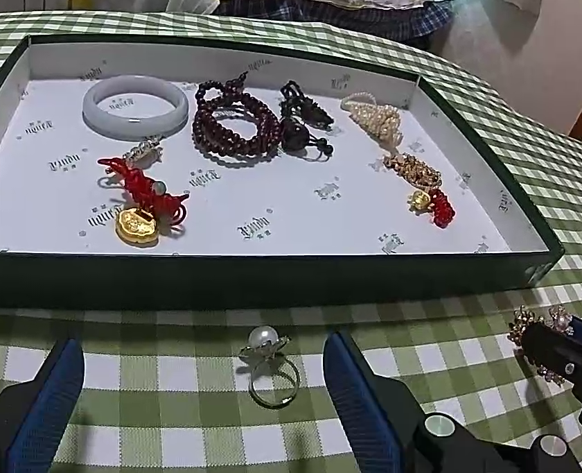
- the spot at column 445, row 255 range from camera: 18 cm
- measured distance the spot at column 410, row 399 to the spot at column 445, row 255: 10 cm
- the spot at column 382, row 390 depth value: 10 cm
